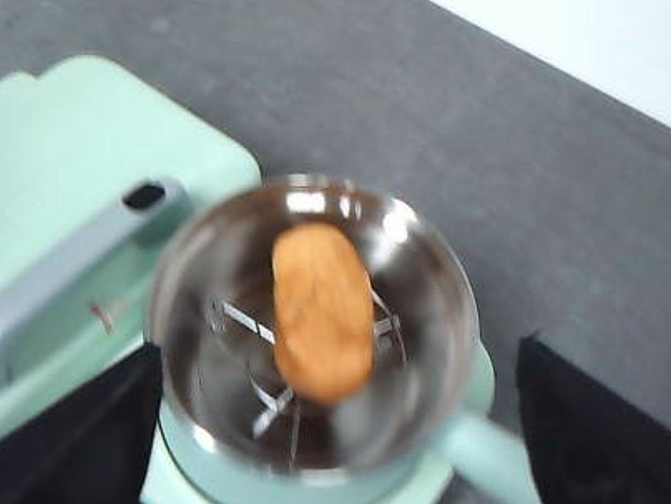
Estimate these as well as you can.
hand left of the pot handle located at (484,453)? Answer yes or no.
Yes.
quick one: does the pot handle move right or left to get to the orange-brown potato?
Left.
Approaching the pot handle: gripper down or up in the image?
Down.
